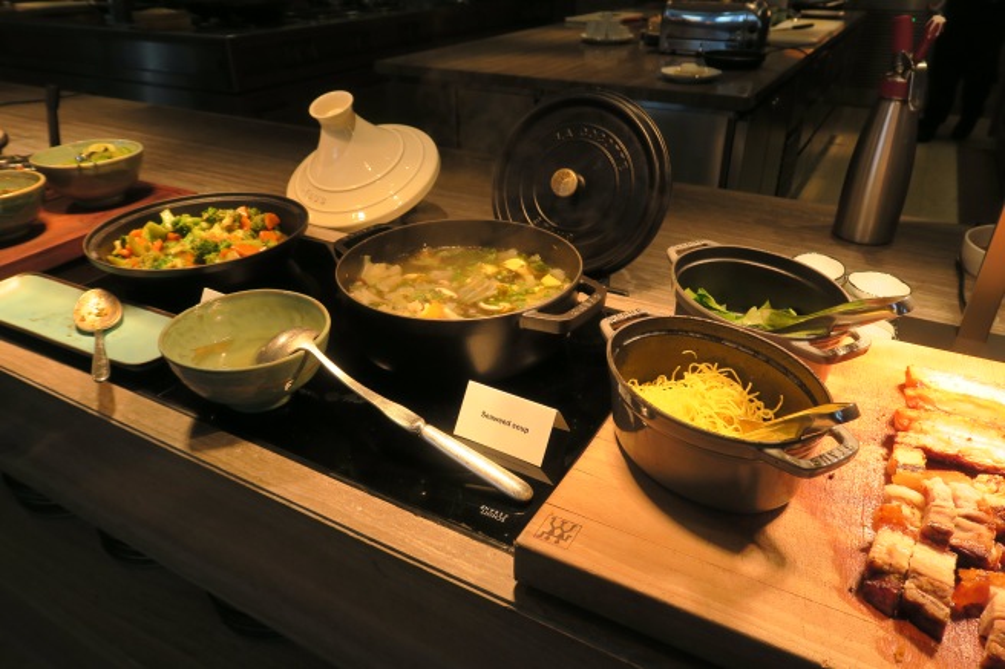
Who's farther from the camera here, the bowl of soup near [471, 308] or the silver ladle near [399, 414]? the bowl of soup
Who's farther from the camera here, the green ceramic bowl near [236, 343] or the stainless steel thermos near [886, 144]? the stainless steel thermos
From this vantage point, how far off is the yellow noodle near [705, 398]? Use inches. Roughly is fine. 29 inches
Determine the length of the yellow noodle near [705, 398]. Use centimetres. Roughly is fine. 13 centimetres
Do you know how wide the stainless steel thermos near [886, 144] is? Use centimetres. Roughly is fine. 8 centimetres
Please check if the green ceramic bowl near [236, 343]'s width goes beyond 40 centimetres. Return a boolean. false
